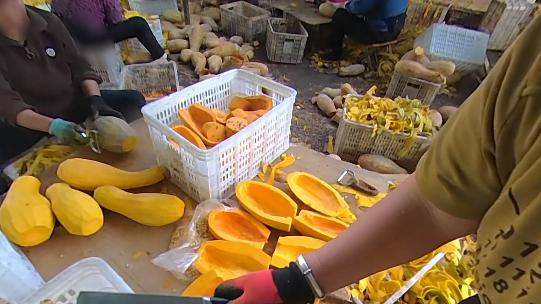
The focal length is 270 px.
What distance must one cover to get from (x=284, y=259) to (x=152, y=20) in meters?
2.45

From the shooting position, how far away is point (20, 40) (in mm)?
1036

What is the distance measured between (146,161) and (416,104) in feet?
5.21

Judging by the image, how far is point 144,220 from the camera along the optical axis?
36.92 inches

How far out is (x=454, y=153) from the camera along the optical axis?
27.7 cm

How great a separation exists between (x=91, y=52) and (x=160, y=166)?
1.29 metres

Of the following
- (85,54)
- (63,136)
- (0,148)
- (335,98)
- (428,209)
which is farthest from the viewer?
(335,98)

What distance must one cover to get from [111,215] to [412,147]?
1594 mm

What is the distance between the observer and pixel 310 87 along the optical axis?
101.35 inches

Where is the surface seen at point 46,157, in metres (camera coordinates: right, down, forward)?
(-1.078, 0.026, 1.290)

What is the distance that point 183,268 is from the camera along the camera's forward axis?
0.77 meters

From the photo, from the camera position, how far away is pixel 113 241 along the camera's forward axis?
930mm

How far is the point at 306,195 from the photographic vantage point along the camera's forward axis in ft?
3.63

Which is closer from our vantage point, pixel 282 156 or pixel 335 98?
pixel 282 156

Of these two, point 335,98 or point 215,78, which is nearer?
point 215,78

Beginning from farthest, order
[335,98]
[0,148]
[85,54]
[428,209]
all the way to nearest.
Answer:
[335,98]
[85,54]
[0,148]
[428,209]

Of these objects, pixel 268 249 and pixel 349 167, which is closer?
pixel 268 249

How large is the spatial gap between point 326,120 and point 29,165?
192.0 centimetres

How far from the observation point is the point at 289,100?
113.5 cm

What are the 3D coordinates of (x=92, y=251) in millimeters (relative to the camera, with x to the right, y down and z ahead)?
(-603, 338, 906)

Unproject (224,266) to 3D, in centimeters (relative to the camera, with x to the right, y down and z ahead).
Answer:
(-14.7, 36.9, 86.7)

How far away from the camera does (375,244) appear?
36.7cm

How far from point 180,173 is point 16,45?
80.0 cm
